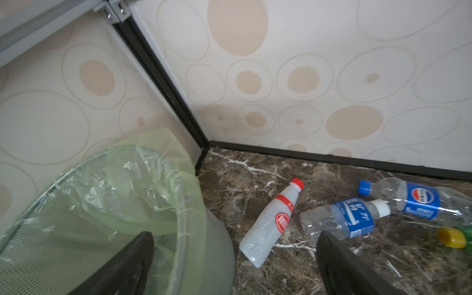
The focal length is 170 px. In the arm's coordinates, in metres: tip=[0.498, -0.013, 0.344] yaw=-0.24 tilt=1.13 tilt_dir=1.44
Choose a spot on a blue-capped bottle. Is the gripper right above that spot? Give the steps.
Blue-capped bottle: pixel (426, 201)
Going straight down, the gripper lands at: (268, 272)
Error right in the picture ~ 0.301 m
Error up in the picture ~ 0.089 m
Picture right, in the arm's axes = (cos(yaw), sin(yaw)) = (cos(-0.24), sin(-0.24)) = (0.971, -0.238)
Picture up, in the arm's axes = (-sin(yaw), cos(yaw)) = (0.238, 0.971)
Move = error right * picture right + error up * picture up = 0.301 * (0.971, -0.238) + 0.089 * (0.238, 0.971) = (0.313, 0.015) m
Target = tip + move = (0.498, -0.013) + (0.313, 0.015) = (0.811, 0.002) m
Distance to move = sqrt(0.313**2 + 0.015**2) = 0.313 m
Lined up (within 0.02 m)? 0.313 >= 0.02, so no
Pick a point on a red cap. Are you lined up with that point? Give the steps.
Red cap: pixel (295, 180)
Going straight down, the gripper lands at: (268, 272)
Error right in the picture ~ 0.092 m
Error up in the picture ~ 0.169 m
Picture right, in the arm's axes = (cos(yaw), sin(yaw)) = (cos(-0.24), sin(-0.24)) = (0.971, -0.238)
Picture up, in the arm's axes = (-sin(yaw), cos(yaw)) = (0.238, 0.971)
Move = error right * picture right + error up * picture up = 0.092 * (0.971, -0.238) + 0.169 * (0.238, 0.971) = (0.130, 0.142) m
Target = tip + move = (0.498, -0.013) + (0.130, 0.142) = (0.628, 0.129) m
Distance to move = sqrt(0.130**2 + 0.142**2) = 0.193 m
Lined up (within 0.02 m)? 0.193 >= 0.02, so no
